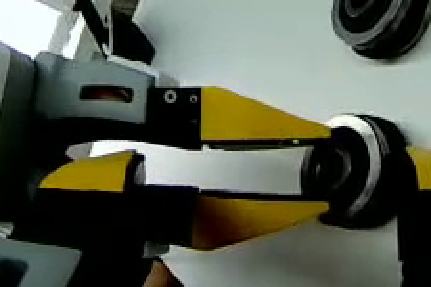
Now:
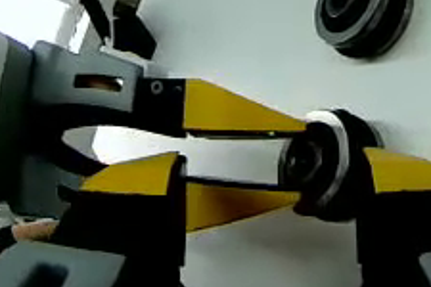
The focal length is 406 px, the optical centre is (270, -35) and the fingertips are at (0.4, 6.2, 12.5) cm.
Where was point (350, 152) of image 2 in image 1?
[381, 157]
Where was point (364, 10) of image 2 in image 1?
[387, 9]
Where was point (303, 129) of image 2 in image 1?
[328, 135]
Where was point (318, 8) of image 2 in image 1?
[336, 7]
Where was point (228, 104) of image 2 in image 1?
[248, 112]
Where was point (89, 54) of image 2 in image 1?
[93, 64]
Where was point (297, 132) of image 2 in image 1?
[322, 139]
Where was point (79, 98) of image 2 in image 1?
[86, 111]
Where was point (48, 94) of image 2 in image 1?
[53, 107]
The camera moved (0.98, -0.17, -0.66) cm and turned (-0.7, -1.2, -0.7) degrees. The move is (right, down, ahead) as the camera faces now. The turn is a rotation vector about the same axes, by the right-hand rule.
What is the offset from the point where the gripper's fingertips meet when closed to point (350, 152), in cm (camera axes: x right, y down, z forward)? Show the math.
In image 1: (381, 157)
Lens distortion: too large to triangulate
Depth ≈ 12.4 cm
Right of the camera ≈ 2.7 cm
Down from the camera ≈ 6.3 cm
From the fingertips = (right, down, depth) - fingertips = (2.7, 6.3, 12.4) - (0.4, 6.2, 12.5) = (2.3, 0.1, -0.1) cm
If I closed now, would that point be between the fingertips? maybe
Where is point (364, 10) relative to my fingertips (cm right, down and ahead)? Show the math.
In image 1: (387, 9)
Lens distortion: small
With the camera's turn undone = (387, 9) rotated by (0.7, 1.2, 0.7) degrees = (396, 6)
Disparity in x = 396 - 364 = 32 px
Pixels from centre = 396 - 270 = 126 px
Depth = (focal length × move right - pixels from centre × move ahead) / disparity = (406 × 0.98 - 126 × (-0.66)) / 32 = (397.88 - (-83.16)) / 32 = 481.04 / 32 = 15.0 cm
Right of the camera = (x - centre x) × depth / focal length = (364 - 270) × 15.0 / 406 = 3.5 cm
Down from the camera = (y - centre y) × depth / focal length = (10 - (-35)) × 15.0 / 406 = 1.7 cm
From the fingertips = (right, down, depth) - fingertips = (3.5, 1.7, 15.0) - (0.4, 6.2, 12.5) = (3.1, -4.5, 2.5) cm
If I closed now, would that point be between the fingertips? no
